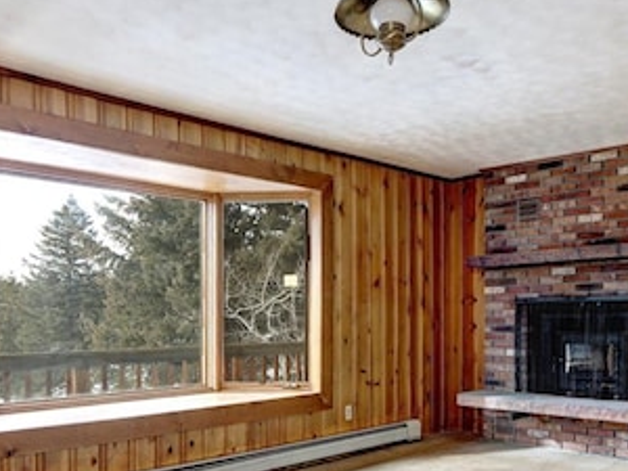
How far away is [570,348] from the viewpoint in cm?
519

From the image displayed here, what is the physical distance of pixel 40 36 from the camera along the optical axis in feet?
10.3

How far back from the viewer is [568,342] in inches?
205

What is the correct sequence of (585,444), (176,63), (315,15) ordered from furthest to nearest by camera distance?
(585,444)
(176,63)
(315,15)

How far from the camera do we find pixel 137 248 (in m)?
4.58

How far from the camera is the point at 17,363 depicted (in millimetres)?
3919

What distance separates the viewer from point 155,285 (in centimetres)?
462

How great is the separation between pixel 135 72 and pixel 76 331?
5.77 feet

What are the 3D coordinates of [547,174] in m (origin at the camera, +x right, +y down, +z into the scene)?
(2.02, -0.50, 5.51)

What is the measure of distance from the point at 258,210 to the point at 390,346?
5.45ft

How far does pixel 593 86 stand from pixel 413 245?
2393mm

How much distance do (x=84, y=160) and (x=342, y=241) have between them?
6.82ft

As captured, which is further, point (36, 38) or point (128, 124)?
point (128, 124)

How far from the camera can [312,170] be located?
504cm

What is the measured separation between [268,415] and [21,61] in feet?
8.90

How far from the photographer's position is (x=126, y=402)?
4272 millimetres

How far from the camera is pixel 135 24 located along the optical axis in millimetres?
3004

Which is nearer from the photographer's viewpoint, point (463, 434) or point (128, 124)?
point (128, 124)

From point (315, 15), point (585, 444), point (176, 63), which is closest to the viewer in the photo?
point (315, 15)

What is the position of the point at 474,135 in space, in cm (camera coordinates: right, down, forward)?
(119, -73, 477)

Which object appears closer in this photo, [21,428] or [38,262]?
[21,428]

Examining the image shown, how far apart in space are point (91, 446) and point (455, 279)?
3715 millimetres

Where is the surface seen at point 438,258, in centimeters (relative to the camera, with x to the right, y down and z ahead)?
(120, 24, 608)
